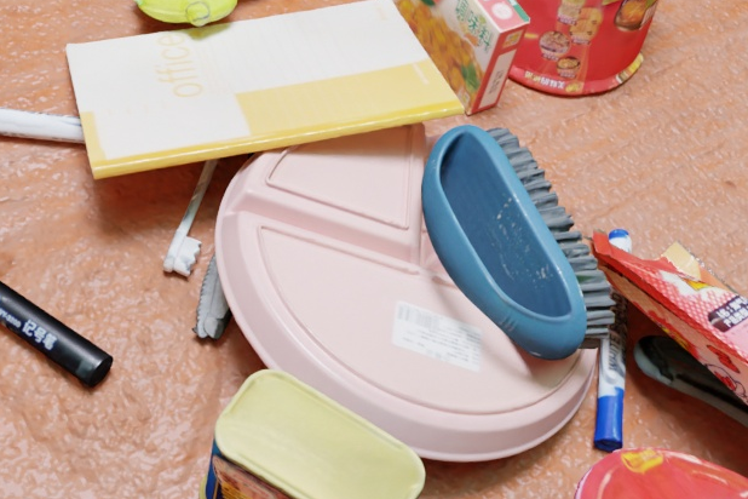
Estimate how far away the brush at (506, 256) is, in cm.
58.2
